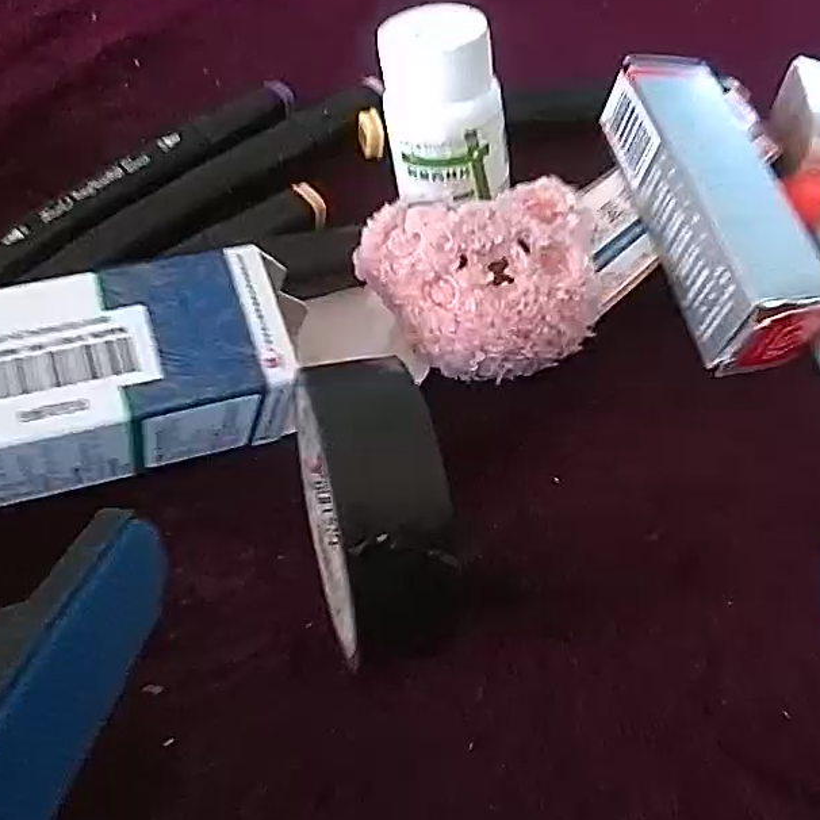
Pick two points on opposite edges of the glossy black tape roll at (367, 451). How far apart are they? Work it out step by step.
Physical size ≈ 5.0 cm
Edge pixels: (349, 362), (409, 651)
Apparent size = sqrt((409 - 349)^2 + (651 - 362)^2) = 295 px
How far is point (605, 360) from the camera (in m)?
0.22
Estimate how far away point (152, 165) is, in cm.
22.1
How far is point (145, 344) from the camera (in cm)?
15.1
